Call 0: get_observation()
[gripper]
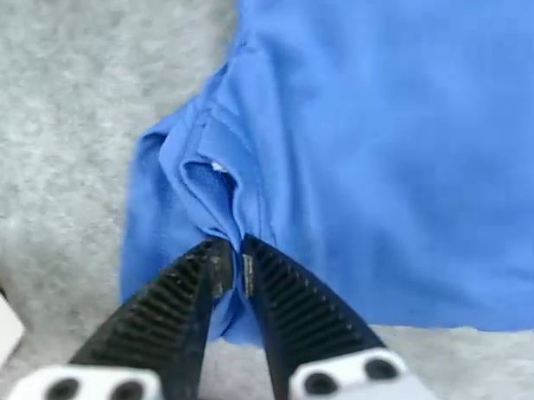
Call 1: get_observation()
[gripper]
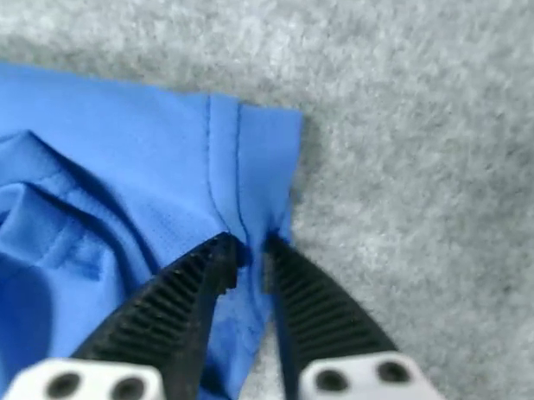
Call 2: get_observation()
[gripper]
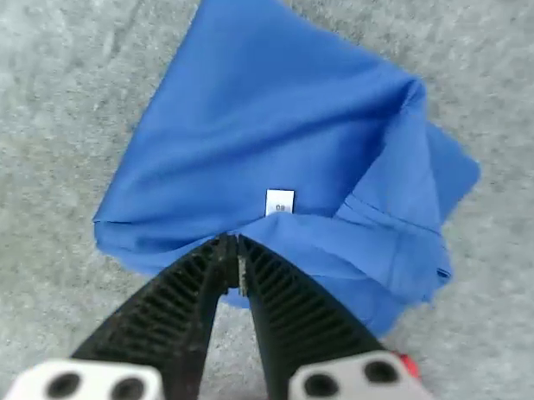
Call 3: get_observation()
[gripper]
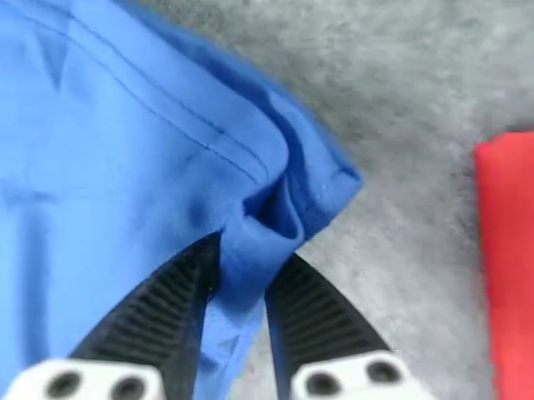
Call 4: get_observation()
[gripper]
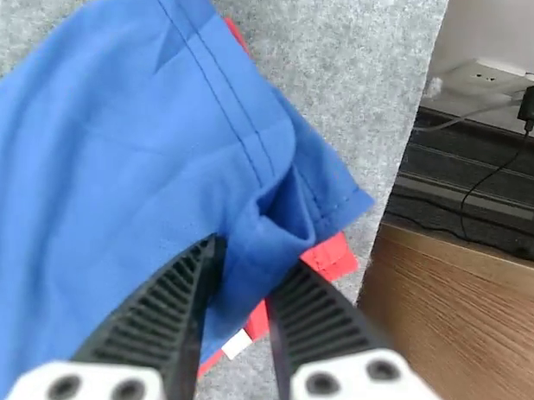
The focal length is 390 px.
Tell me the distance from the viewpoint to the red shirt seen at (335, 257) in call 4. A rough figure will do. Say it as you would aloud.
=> Twenty centimetres
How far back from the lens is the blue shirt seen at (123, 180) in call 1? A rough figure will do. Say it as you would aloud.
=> Eleven centimetres
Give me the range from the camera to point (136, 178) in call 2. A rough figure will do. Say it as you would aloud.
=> Twenty-one centimetres
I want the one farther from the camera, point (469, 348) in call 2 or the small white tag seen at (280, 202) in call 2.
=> Point (469, 348) in call 2
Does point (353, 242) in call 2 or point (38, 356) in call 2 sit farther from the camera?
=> Point (38, 356) in call 2
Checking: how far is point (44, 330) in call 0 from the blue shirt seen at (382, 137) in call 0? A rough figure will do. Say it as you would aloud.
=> Eighteen centimetres
